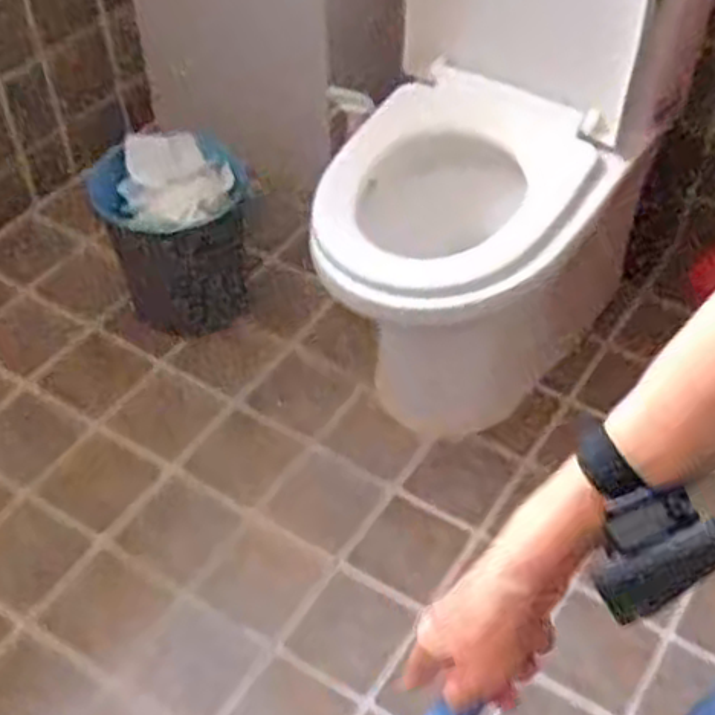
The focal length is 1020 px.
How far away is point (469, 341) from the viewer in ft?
5.078

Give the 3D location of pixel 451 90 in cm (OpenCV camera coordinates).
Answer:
(12.5, -35.0, 133.9)

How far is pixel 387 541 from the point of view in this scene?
135.3cm

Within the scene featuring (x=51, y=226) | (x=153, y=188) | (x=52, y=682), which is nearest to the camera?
(x=52, y=682)

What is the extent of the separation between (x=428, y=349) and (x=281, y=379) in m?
0.224

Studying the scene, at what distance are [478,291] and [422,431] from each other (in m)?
0.379

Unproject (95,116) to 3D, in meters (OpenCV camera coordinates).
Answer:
(-0.451, -0.416, 1.822)

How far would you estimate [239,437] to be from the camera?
1.424m

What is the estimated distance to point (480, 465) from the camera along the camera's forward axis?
137.4 cm

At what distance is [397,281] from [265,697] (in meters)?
0.544

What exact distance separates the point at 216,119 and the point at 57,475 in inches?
28.00

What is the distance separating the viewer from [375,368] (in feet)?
5.094

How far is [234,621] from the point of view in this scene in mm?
1320

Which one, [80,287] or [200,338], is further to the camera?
[80,287]

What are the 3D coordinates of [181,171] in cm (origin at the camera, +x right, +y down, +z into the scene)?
(-25.3, -26.8, 150.9)

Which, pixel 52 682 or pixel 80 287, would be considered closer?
pixel 52 682

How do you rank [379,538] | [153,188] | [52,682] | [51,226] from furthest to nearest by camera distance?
[51,226], [153,188], [379,538], [52,682]

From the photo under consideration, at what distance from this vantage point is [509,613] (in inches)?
19.06

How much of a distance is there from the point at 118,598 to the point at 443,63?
0.799 metres

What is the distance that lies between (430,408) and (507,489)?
225mm

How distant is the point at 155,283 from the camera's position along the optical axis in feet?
5.017

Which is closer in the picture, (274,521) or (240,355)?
(274,521)

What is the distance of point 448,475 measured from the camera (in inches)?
54.15
